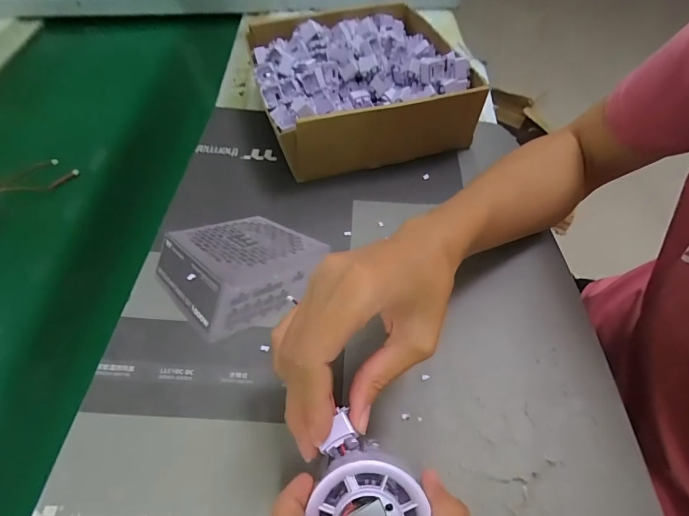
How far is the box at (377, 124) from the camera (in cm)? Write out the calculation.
Edges: (269, 121), (486, 78)
Physical span ≈ 24.6 cm
Apparent span = √((486 - 269)² + (121 - 78)²) = 221 px
Focal length ≈ 390 px
Distance from the camera = focal length · physical span / apparent span = 390 · 24.6 / 221 = 43.4 cm
